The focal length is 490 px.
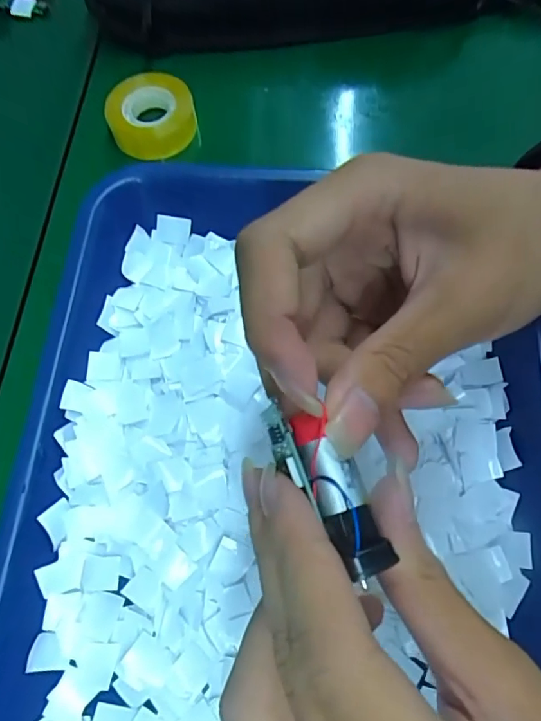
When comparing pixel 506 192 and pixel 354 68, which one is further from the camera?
pixel 354 68

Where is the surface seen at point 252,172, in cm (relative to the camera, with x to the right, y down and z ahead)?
(-1.0, -10.7, 27.9)

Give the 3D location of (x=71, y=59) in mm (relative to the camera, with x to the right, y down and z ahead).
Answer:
(-170, -258, 418)

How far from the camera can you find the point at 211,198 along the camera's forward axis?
0.942 ft

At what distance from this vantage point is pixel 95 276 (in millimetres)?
266

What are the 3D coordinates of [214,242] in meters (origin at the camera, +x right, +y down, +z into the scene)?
(-0.034, -0.071, 0.293)

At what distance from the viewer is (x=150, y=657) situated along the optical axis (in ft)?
0.711

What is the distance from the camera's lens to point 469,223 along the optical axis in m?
0.145

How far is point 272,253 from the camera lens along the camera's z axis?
0.426ft

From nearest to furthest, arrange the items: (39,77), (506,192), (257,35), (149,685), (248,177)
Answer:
1. (506,192)
2. (149,685)
3. (248,177)
4. (257,35)
5. (39,77)

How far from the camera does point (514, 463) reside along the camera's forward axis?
23.0 cm

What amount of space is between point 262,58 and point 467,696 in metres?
0.399

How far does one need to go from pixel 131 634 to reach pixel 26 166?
416 mm

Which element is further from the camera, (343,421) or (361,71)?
(361,71)

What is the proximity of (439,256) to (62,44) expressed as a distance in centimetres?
41.6

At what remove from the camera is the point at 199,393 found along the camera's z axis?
24.0 centimetres

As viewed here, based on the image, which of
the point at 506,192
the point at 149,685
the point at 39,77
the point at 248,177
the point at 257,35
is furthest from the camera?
the point at 39,77

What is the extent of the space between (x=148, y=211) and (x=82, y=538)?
7.23 inches

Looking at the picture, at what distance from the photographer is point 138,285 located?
0.928 ft

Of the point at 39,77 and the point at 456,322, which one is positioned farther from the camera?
the point at 39,77

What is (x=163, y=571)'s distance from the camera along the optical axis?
0.221 meters

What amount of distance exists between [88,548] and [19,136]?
1.255ft

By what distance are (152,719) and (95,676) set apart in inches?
1.24
